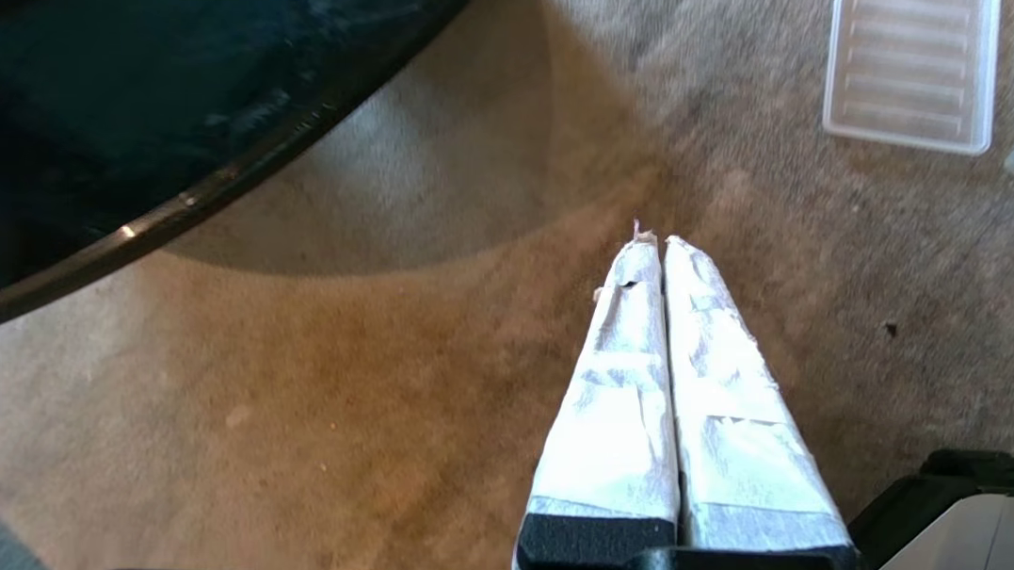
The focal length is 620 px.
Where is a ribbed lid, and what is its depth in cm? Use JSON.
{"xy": [910, 42], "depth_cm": 70.0}
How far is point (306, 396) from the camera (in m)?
0.668
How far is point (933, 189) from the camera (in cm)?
68.0
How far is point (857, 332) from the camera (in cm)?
66.1
